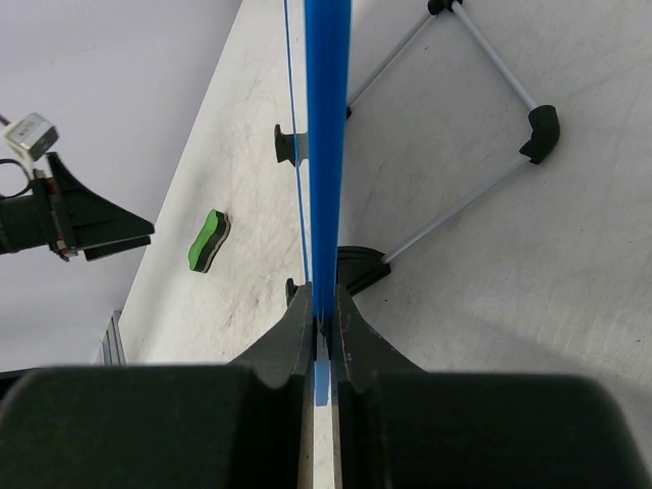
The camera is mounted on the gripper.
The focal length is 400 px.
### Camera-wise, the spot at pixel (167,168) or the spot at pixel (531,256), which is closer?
the spot at pixel (531,256)

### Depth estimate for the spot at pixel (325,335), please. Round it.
12 centimeters

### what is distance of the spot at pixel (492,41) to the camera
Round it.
22 centimeters

